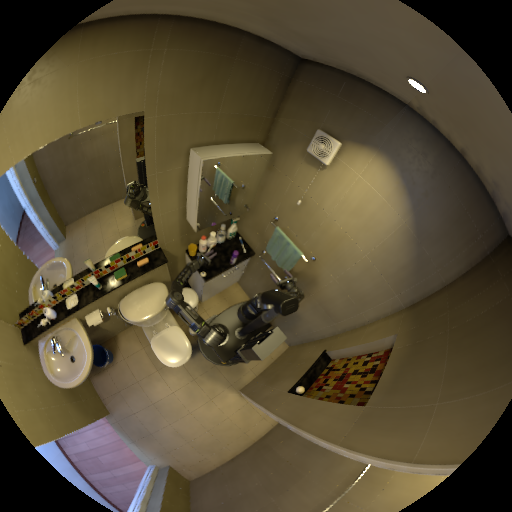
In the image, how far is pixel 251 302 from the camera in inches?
44.88

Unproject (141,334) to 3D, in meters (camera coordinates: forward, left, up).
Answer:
(1.623, 1.341, -0.919)

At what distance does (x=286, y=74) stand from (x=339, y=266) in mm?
1282

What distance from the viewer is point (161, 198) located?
914 millimetres

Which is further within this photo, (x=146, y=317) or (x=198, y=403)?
(x=198, y=403)

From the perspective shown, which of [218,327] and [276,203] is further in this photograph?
[276,203]

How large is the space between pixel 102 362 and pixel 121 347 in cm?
34.1

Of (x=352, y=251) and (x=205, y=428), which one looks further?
(x=205, y=428)

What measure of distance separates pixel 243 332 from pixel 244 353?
14.0cm

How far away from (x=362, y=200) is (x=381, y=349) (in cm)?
89.0

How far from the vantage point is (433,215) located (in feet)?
1.694

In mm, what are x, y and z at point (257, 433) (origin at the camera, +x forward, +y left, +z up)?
(1337, -18, -2107)

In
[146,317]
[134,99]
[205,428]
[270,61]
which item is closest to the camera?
[134,99]

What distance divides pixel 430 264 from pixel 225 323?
52.62 inches

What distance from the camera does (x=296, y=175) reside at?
104.1 cm

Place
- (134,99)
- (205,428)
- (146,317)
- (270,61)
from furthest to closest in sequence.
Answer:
1. (205,428)
2. (146,317)
3. (270,61)
4. (134,99)

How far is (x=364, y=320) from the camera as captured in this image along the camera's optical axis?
1.073 m

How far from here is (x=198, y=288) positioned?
1.774 meters

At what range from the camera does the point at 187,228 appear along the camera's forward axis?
51.87 inches

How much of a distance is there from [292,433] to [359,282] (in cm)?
170.9

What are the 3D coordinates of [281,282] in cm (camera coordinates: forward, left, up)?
(121.0, -17.7, -18.4)

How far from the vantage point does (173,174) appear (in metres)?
0.841

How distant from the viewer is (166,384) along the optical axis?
1.415 m
